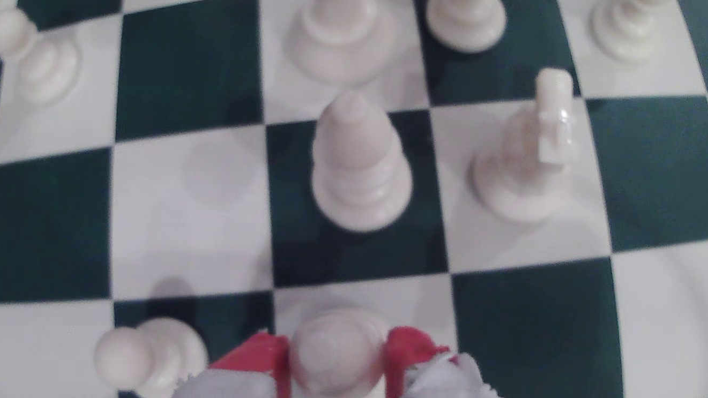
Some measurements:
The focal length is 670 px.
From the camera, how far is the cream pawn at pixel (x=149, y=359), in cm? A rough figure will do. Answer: 11 centimetres
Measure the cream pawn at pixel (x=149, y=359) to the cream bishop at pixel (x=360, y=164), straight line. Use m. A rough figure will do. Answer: 0.05 metres
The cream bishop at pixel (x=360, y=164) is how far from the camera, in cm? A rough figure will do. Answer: 11 centimetres
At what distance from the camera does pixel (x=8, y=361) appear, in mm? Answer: 136 millimetres
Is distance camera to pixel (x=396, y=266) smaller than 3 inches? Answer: No
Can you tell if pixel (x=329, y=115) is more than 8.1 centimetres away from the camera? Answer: Yes
